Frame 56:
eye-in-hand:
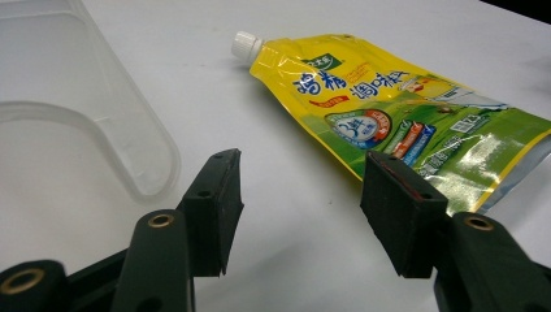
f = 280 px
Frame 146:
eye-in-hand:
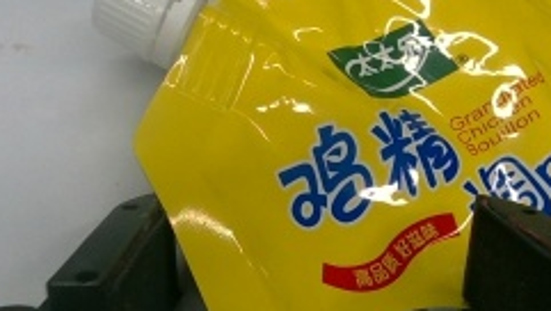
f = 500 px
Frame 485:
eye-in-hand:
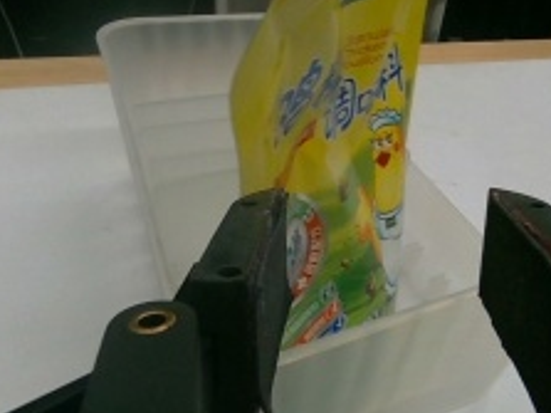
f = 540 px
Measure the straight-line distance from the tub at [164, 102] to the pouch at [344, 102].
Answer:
~138 millimetres.
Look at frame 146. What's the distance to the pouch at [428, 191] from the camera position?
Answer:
~118 millimetres.
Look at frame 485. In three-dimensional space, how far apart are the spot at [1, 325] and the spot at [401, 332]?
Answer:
~189 millimetres.
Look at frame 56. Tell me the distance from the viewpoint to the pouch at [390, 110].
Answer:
~177 millimetres.
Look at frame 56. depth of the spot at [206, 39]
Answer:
~261 millimetres.
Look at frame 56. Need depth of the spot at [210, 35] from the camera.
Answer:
~267 millimetres.
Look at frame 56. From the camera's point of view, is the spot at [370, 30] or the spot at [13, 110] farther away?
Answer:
The spot at [370, 30].
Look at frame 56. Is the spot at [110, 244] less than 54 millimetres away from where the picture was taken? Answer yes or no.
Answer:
No.
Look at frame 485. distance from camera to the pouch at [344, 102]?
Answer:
~186 millimetres.
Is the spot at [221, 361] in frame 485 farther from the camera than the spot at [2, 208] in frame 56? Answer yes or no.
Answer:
No.
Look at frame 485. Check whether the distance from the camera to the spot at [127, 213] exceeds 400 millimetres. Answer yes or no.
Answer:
No.
